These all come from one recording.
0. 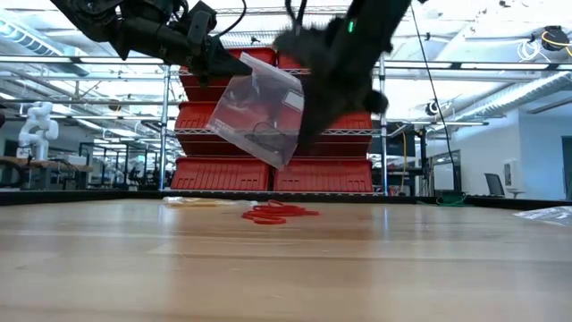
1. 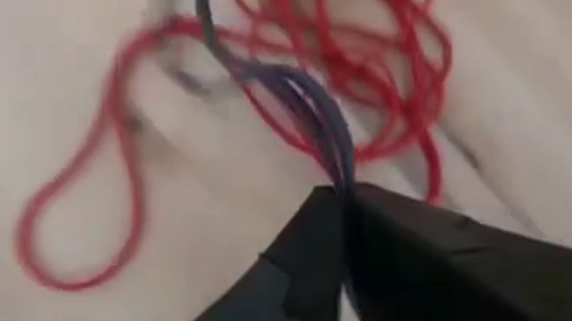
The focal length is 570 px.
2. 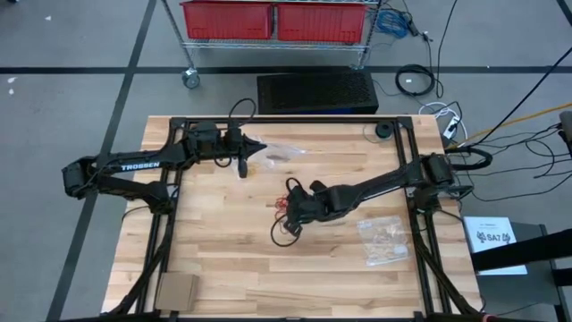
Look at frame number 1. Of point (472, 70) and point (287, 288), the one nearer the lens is point (287, 288).
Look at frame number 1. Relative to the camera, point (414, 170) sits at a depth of 16 centimeters.
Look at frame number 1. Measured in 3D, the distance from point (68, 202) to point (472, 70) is 12 centimeters.
